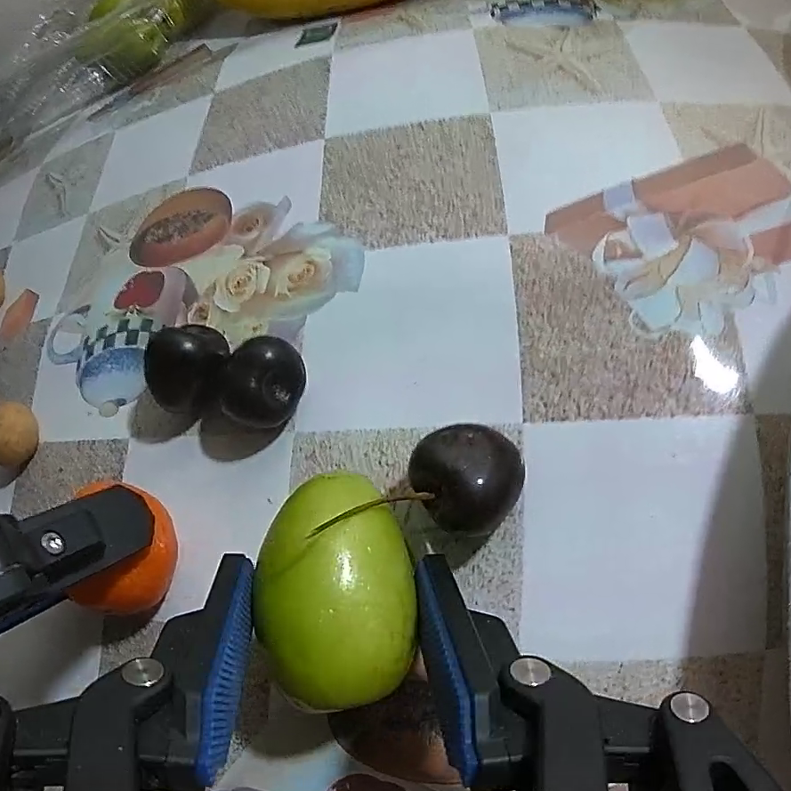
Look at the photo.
lens-to-dark plum seen at x=465, y=477 distance - 12.0 centimetres.
the dark plum seen at x=465, y=477 measured width - 2.7 centimetres.
